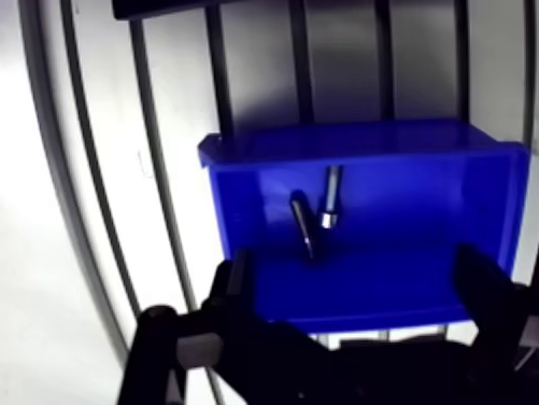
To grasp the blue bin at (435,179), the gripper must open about 117 mm.
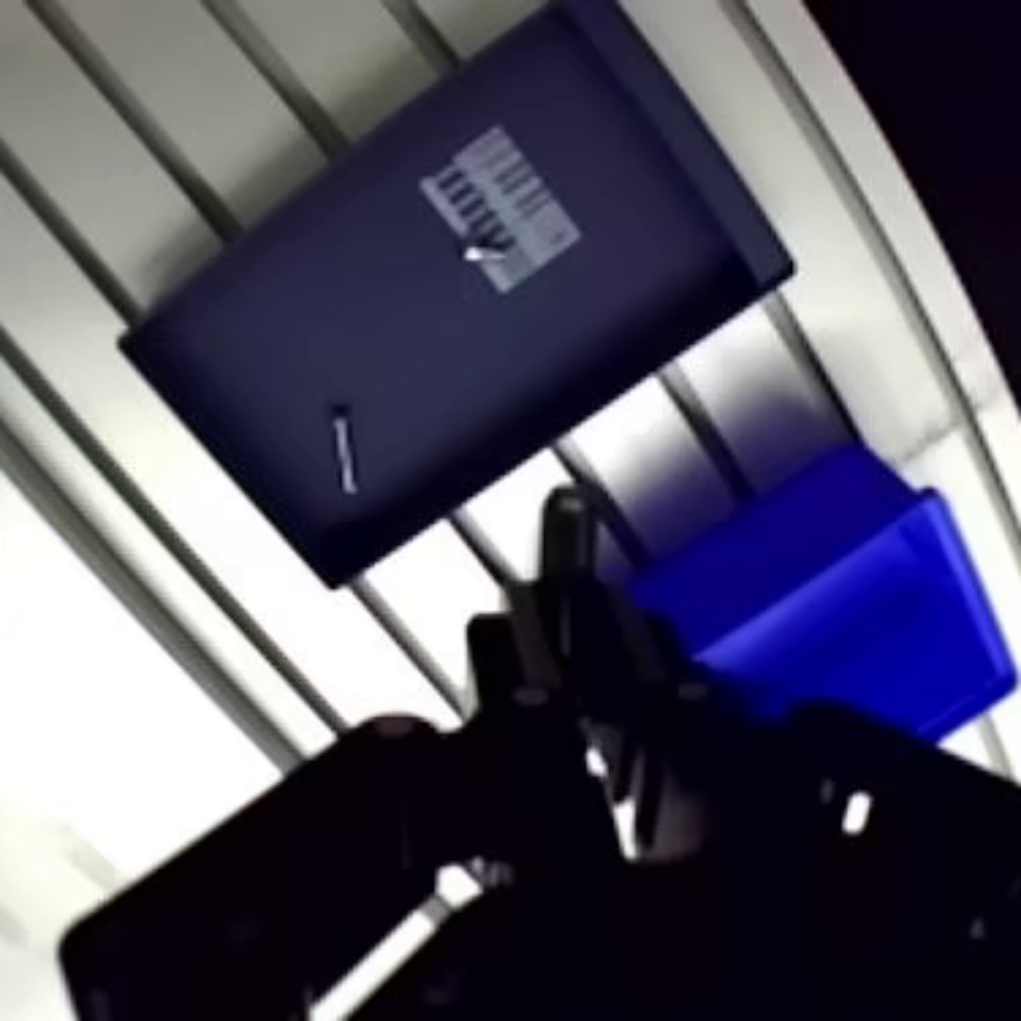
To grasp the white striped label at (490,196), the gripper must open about 50 mm.
